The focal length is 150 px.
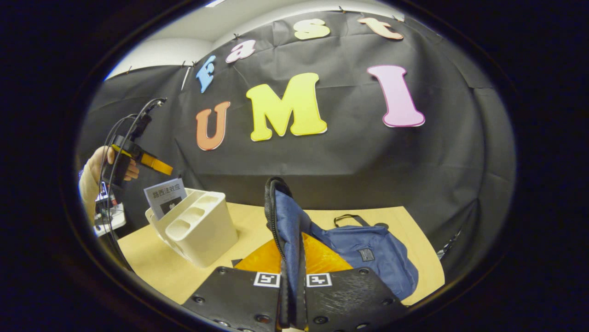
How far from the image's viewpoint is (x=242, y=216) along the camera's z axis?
65.3 cm

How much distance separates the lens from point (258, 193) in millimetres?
723

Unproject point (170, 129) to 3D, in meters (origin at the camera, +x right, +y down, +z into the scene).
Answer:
(-1.035, -0.483, 0.893)

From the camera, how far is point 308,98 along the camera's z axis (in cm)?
52.0

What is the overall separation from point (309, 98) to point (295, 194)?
45.8cm

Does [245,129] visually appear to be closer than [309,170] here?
No

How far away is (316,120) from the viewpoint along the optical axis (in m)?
0.535

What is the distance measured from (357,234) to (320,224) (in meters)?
0.188

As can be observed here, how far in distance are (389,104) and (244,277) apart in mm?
624

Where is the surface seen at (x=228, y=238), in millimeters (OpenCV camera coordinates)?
(-199, 208, 409)

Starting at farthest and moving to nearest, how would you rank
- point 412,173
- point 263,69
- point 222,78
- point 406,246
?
point 222,78 → point 263,69 → point 412,173 → point 406,246

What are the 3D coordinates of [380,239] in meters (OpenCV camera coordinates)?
(0.237, 0.181, 0.325)

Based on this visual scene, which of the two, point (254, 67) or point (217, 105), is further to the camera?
point (217, 105)

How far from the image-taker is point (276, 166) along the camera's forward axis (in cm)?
64.3

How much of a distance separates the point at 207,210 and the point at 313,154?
431 mm

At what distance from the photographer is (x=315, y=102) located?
1.689ft

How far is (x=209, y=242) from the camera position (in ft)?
1.071

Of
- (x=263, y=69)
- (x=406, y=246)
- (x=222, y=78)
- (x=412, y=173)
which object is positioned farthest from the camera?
(x=222, y=78)

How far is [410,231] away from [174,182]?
86.9cm

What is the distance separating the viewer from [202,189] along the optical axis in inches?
35.28

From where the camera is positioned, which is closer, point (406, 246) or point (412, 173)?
point (406, 246)

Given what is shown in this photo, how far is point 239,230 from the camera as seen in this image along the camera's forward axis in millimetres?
533

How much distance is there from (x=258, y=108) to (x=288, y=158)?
0.304m
